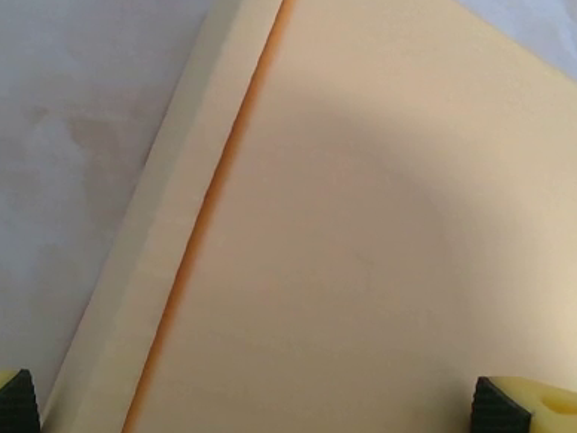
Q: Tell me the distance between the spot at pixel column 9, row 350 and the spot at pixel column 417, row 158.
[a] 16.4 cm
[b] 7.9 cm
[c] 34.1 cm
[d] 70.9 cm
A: [b] 7.9 cm
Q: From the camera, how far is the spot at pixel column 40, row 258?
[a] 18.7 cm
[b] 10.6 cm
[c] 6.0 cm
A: [b] 10.6 cm
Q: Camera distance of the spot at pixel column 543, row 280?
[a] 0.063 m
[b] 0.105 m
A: [b] 0.105 m
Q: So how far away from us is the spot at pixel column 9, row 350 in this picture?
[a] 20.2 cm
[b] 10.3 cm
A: [b] 10.3 cm
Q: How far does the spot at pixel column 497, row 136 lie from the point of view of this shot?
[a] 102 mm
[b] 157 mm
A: [a] 102 mm
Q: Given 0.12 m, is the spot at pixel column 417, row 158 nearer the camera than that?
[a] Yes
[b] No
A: [a] Yes
